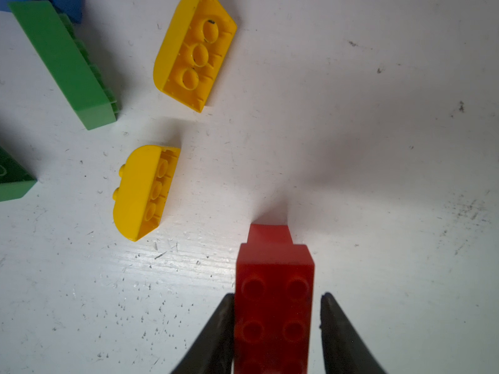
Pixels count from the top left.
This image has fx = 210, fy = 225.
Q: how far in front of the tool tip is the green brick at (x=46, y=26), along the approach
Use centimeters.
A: About 8.8 cm, forward only.
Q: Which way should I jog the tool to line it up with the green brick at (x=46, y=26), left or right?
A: Pretty sure it's left.
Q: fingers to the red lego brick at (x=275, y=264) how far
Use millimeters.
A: It measures 26 mm.
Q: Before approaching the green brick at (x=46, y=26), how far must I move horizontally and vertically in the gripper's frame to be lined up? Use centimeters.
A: The gripper should go 14.1 cm to the left and 11.1 cm up.
